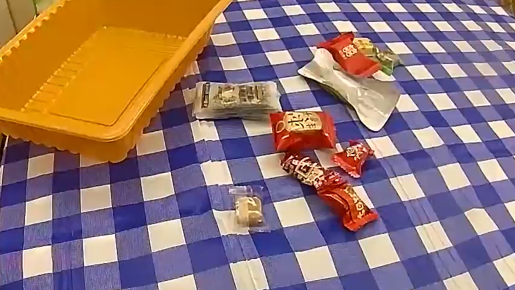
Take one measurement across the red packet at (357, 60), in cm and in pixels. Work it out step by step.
True span ≈ 6.2 cm
Endpoints: (333, 38), (373, 74)
Span in the image = √((373 − 333)² + (74 − 38)²) = 54 px
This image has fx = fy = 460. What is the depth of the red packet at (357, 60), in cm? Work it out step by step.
Distance = focal length × true span ÷ span in the image = 460 × 6.2 ÷ 54 = 52.8 cm
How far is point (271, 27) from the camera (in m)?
0.56
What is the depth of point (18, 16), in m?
1.42
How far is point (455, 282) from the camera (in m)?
0.35
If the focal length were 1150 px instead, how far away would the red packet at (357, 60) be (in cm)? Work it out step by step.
Distance = focal length × true span ÷ span in the image = 1150 × 6.2 ÷ 54 = 132.0 cm
